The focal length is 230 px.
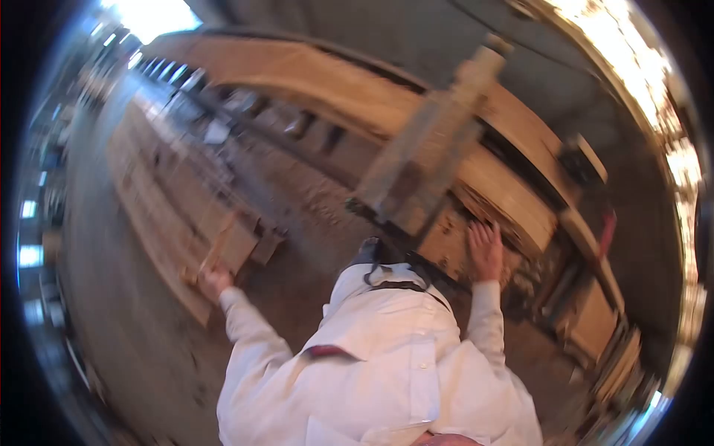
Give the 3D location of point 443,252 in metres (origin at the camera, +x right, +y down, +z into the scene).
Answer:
(0.229, 0.053, 0.624)

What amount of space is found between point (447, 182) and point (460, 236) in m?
0.17

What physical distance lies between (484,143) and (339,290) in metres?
0.58

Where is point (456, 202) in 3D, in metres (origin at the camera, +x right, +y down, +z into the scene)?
(0.259, -0.089, 0.599)

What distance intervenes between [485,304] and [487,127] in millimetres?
489

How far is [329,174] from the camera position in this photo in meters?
0.67

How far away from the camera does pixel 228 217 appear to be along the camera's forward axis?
1.21 m

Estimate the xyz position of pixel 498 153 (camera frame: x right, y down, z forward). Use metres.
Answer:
(0.391, -0.236, 0.549)

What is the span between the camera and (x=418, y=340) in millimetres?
277

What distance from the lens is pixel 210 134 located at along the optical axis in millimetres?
1561

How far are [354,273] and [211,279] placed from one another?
0.48 metres

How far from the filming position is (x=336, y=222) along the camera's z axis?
154.6cm

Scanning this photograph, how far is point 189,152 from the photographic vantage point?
128.6 centimetres

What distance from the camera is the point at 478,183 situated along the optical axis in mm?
555

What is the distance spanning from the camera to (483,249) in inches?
21.11

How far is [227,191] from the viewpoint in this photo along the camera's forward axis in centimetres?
130.6
